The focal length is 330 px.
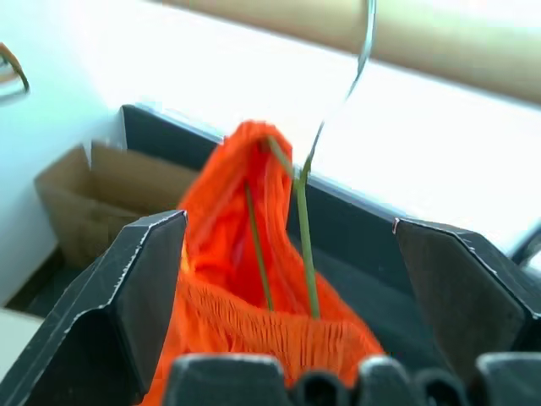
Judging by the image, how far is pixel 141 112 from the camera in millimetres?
866

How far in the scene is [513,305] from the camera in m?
0.061

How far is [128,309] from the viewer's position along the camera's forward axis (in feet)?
0.207

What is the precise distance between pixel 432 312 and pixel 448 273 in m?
0.013

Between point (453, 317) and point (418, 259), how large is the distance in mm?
20

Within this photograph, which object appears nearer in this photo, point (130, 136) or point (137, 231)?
point (137, 231)

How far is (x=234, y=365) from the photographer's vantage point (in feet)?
0.182

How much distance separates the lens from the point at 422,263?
9.0cm

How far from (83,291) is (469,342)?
79mm

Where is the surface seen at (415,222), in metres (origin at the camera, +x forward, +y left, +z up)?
(0.096, -0.043, -0.006)

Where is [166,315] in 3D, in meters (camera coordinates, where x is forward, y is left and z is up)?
(0.081, 0.025, -0.028)

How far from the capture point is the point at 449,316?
0.077 metres

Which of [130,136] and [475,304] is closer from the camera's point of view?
[475,304]

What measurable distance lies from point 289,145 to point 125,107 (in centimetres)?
82.3

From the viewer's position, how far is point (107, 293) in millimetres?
60

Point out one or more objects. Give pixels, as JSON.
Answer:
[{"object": "wire hanger", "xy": [303, 216]}]

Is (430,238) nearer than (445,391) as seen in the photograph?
No

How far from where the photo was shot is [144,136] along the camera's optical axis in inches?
35.35
